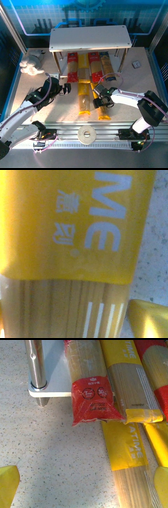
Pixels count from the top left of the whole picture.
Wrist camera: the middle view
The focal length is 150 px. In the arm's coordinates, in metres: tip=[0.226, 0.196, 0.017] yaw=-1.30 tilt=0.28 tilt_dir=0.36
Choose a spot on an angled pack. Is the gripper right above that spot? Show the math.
Angled pack: at (68, 218)
Spot straight below the gripper: (66, 307)
Error right in the picture ≈ 0.002 m
Error up in the picture ≈ 0.055 m
Picture right, in the arm's axes = (cos(yaw), sin(yaw)) = (cos(-1.30), sin(-1.30)) = (0.267, -0.964)
Picture up, in the arm's axes = (-sin(yaw), cos(yaw)) = (0.964, 0.267)
Move = error right × picture right + error up × picture up = 0.002 × (0.267, -0.964) + 0.055 × (0.964, 0.267) = (0.054, 0.013) m
Goal = tip + move = (0.226, 0.196) + (0.054, 0.013) = (0.280, 0.209) m
Length of the move = √(0.054² + 0.013²) = 0.056 m
Lined up (within 0.02 m)? 0.056 ≥ 0.02, so no
